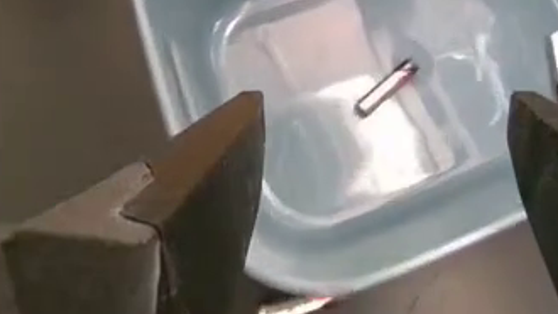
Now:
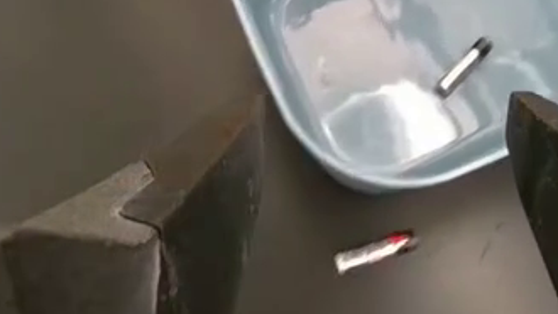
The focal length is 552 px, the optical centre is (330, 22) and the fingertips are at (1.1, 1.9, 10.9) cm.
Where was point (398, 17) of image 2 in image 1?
[349, 51]
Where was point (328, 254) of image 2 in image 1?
[254, 305]
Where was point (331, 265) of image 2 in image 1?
out of view
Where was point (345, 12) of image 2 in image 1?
[295, 44]
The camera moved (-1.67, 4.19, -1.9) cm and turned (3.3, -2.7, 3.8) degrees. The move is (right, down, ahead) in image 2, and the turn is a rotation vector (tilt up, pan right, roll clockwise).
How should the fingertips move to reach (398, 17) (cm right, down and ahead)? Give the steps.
Same point in image 1: (349, 51)
Lens distortion: small
With the camera's turn undone = (349, 51) rotated by (-3.3, 2.7, -3.8) degrees = (378, 81)
Shift in y = 81 - 17 = 64 px
Pixels from centre = 81 - 22 = 59 px
Depth = (focal length * move down - pixels from centre * move ahead) / shift = (552 * 4.19 - 59 * (-1.9)) / 64 = (2312.88 - (-112.1)) / 64 = 2424.98 / 64 = 37.9 cm
Right of the camera = (x - centre x) * depth / focal length = (398 - 330) * 37.9 / 552 = 4.7 cm
Down from the camera = (y - centre y) * depth / focal length = (17 - 22) * 37.9 / 552 = -0.3 cm
Offset = (right, down, depth) - fingertips = (4.7, -0.3, 37.9) - (1.1, 1.9, 10.9) = (3.6, -2.2, 27.0) cm
Between the fingers? no
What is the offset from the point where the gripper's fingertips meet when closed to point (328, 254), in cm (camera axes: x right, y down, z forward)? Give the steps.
Same point in image 1: (254, 305)
Lens distortion: small
With the camera's turn undone = (254, 305) rotated by (-3.3, 2.7, -3.8) degrees = (299, 349)
Shift in y = 349 - 254 = 95 px
Pixels from centre = 349 - 22 = 327 px
Depth = (focal length * move down - pixels from centre * move ahead) / shift = (552 * 4.19 - 327 * (-1.9)) / 95 = (2312.88 - (-621.3)) / 95 = 2934.18 / 95 = 30.9 cm
Right of the camera = (x - centre x) * depth / focal length = (328 - 330) * 30.9 / 552 = -0.1 cm
Down from the camera = (y - centre y) * depth / focal length = (254 - 22) * 30.9 / 552 = 13.0 cm
Offset = (right, down, depth) - fingertips = (-0.1, 13.0, 30.9) - (1.1, 1.9, 10.9) = (-1.2, 11.1, 20.0) cm
Between the fingers? no
